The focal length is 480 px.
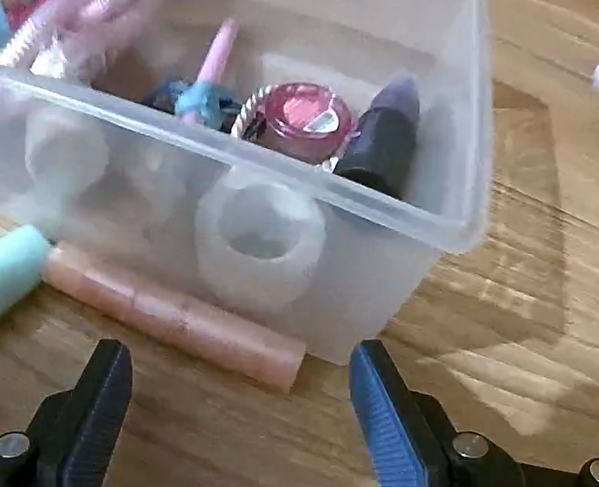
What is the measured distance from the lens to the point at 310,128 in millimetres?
186

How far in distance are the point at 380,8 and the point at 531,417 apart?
0.591 ft

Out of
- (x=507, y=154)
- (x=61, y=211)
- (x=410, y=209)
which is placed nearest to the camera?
(x=410, y=209)

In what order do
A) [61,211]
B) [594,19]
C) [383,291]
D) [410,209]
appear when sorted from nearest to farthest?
[410,209] → [383,291] → [61,211] → [594,19]

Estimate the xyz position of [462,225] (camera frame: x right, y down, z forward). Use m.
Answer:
(0.030, -0.003, 0.085)

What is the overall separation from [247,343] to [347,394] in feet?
0.115

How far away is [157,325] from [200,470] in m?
0.043

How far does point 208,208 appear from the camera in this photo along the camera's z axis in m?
0.105

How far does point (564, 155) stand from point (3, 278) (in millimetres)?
265

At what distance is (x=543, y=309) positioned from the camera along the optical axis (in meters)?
0.169

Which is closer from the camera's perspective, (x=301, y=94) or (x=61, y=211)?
(x=61, y=211)

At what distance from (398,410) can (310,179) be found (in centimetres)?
4.8

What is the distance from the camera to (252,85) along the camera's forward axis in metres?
0.218

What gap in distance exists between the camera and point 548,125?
9.73 inches

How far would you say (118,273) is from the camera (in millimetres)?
136

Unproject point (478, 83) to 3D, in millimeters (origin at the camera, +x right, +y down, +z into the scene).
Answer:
(48, -41, 116)

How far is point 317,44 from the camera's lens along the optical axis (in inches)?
8.98

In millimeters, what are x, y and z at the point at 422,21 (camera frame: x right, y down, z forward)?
(59, -100, 200)

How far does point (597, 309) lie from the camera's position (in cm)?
17.3

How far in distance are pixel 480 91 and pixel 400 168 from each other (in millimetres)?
52

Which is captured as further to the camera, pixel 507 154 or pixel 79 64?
pixel 507 154

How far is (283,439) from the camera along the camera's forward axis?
0.127m

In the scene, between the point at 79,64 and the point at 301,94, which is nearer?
the point at 79,64
